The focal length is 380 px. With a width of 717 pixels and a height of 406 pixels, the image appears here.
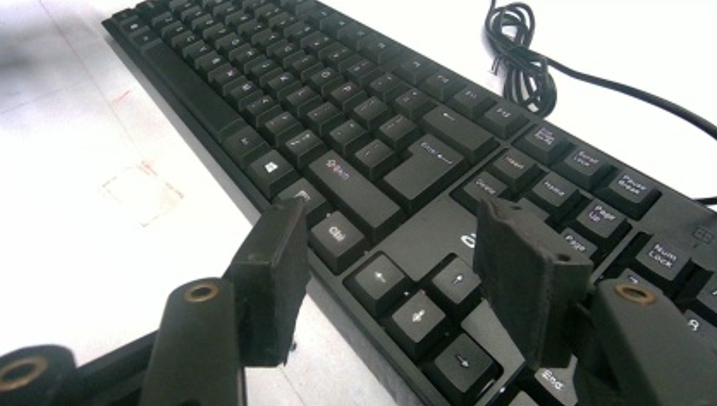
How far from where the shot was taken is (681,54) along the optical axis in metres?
0.237

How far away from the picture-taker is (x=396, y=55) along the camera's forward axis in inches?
8.46

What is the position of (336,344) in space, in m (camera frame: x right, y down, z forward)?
(-0.008, 0.053, 0.138)

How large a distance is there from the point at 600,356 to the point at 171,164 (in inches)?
8.07

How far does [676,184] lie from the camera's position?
174mm

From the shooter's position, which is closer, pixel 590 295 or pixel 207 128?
pixel 590 295

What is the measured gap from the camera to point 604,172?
152 mm

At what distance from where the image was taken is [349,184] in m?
0.158

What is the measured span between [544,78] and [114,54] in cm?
29.3

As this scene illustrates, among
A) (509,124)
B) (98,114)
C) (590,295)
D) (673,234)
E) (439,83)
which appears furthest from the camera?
(98,114)

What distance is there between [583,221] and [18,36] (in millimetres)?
415

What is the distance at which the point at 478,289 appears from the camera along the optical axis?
0.128m

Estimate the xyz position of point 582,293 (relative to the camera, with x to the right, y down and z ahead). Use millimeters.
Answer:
(41, 17, 68)

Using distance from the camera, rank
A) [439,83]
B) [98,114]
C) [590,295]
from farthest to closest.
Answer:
[98,114] > [439,83] > [590,295]

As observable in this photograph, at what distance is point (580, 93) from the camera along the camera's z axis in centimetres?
21.6

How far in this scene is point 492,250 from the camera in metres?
0.089

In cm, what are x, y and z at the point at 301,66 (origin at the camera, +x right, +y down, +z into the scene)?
(-3.2, -7.8, 21.2)

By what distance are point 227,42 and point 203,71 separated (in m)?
0.029

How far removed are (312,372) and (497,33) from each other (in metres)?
0.232

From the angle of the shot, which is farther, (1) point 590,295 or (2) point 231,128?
(2) point 231,128

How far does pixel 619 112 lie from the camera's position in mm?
206

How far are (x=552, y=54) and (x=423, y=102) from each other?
124mm

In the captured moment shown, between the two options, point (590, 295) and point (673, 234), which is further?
point (673, 234)
